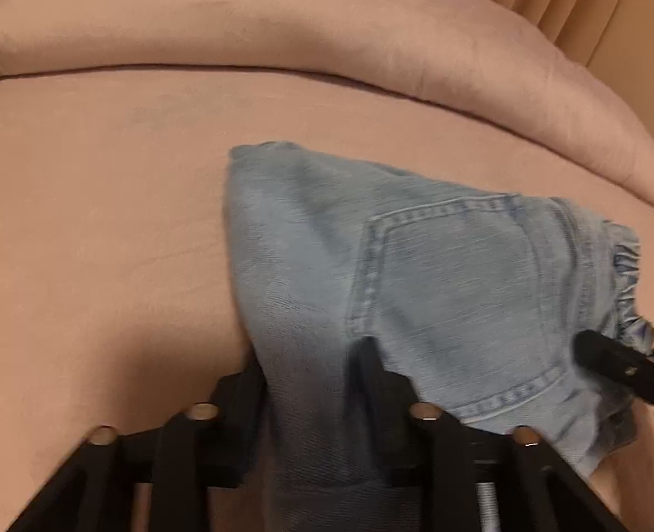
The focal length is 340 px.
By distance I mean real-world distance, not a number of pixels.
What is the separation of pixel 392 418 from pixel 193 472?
0.051 m

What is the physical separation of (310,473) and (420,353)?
6.8 centimetres

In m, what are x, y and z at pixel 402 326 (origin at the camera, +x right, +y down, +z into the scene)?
(0.031, 0.025, 0.140)

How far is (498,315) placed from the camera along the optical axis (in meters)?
0.149

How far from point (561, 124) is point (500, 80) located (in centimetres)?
11.2

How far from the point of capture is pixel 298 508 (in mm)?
88

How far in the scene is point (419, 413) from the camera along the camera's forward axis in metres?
0.082

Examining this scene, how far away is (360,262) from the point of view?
0.144 meters

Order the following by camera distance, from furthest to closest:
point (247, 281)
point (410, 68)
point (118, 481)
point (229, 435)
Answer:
point (410, 68) > point (247, 281) > point (229, 435) > point (118, 481)

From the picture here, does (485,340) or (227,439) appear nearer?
(227,439)

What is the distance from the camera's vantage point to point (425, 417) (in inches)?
3.17

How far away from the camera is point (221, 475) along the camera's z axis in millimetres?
66

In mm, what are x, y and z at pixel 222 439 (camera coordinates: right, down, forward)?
(-25, 42, 74)

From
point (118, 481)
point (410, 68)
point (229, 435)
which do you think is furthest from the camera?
point (410, 68)

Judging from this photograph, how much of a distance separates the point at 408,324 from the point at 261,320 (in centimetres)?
6.1

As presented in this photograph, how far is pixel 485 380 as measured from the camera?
137 millimetres

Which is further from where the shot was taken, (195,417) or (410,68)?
(410,68)

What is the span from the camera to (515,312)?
5.99 inches

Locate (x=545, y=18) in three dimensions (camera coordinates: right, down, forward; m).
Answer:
(0.748, -0.820, 0.759)

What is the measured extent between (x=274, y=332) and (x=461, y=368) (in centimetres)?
8.3

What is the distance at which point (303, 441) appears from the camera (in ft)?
0.322

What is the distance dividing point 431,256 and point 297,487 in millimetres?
109
